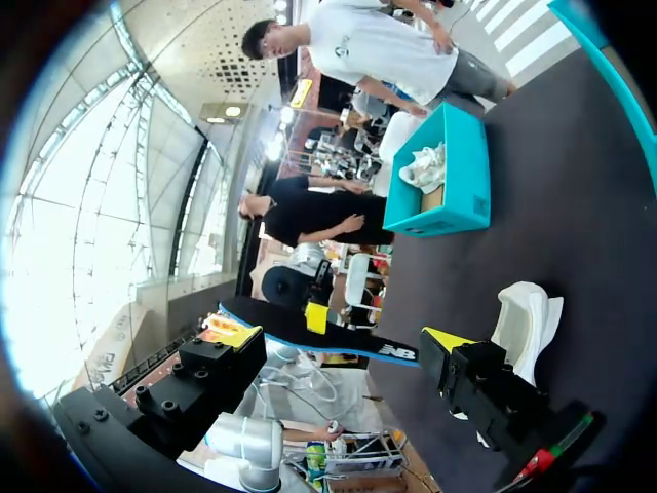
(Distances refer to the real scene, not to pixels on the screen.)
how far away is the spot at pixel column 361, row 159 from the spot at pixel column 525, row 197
about 4.61 meters
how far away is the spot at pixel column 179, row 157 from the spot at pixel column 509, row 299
about 6.02 meters
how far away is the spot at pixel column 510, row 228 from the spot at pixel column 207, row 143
about 6.74 meters
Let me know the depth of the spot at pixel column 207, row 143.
about 4.67 meters
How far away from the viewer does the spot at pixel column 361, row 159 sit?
about 4.47 meters
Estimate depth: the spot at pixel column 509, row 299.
about 0.23 meters
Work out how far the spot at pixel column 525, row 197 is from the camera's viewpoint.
about 0.30 meters
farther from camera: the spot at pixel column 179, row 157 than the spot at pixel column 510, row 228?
yep
